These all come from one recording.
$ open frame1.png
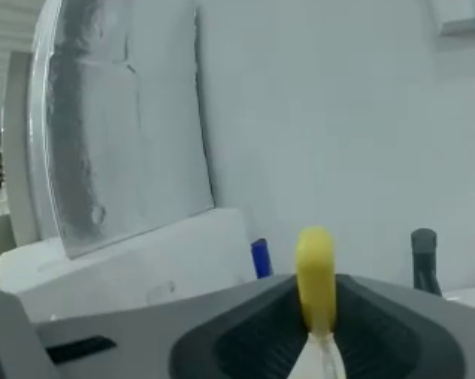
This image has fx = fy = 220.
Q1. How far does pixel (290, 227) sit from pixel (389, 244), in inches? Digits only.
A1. 9.0

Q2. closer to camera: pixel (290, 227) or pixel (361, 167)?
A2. pixel (361, 167)

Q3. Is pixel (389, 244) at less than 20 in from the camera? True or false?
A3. true

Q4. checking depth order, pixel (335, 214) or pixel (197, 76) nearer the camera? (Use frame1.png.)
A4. pixel (335, 214)

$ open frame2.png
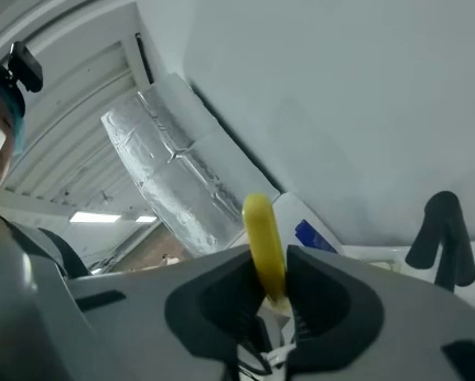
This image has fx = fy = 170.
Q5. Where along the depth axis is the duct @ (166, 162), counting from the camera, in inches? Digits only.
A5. 22.2

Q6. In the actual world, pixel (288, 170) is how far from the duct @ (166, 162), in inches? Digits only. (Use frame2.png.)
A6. 15.8

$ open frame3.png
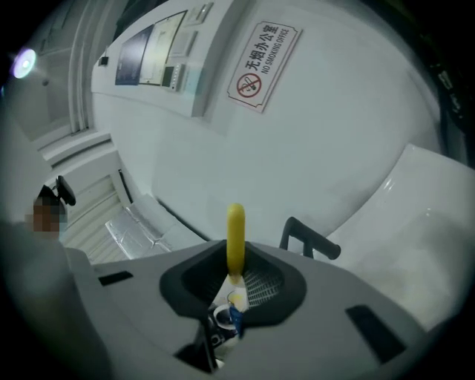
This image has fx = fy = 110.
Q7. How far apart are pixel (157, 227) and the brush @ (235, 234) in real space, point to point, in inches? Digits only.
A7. 27.3

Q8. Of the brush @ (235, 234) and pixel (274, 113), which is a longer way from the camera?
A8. pixel (274, 113)

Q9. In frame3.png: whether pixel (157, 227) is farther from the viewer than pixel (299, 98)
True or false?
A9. true

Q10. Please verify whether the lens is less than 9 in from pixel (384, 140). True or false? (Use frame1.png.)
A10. false

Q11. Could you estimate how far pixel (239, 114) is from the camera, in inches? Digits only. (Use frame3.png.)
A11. 10.6

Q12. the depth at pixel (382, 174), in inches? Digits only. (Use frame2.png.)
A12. 9.1

